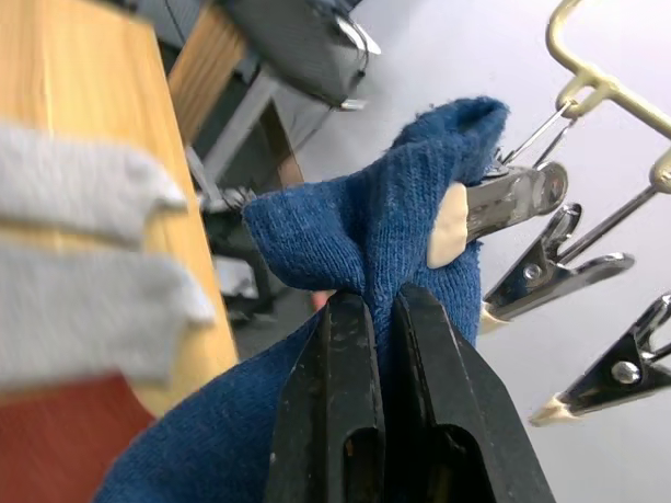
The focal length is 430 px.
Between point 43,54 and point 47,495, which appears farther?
point 43,54

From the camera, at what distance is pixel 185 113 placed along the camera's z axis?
0.424 meters

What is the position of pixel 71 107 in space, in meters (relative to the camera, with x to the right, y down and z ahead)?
(-0.200, -0.109, 0.320)

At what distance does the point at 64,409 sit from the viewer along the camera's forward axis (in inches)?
8.23

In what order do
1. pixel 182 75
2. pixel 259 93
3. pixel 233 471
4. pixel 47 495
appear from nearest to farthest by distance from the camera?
pixel 233 471 → pixel 47 495 → pixel 182 75 → pixel 259 93

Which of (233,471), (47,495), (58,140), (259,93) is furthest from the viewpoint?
(259,93)

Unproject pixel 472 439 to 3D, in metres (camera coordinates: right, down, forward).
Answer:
(0.019, 0.026, 0.058)

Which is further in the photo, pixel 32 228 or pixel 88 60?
pixel 88 60

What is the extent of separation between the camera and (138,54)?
41.1 cm

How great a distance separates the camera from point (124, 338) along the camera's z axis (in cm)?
24.6

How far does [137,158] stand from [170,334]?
0.144 meters

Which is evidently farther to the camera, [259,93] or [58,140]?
[259,93]

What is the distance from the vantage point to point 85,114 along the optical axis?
0.324 meters

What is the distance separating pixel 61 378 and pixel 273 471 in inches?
8.24

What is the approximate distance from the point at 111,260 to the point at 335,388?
0.249 m

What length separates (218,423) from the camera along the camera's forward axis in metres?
0.093

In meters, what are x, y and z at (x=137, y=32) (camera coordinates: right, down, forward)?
(-0.204, -0.226, 0.435)

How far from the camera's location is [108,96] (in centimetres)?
35.1

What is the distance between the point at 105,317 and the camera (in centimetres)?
24.6

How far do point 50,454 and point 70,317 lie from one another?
7.0 cm

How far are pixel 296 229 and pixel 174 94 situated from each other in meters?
0.373

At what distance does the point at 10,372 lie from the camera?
0.206 metres
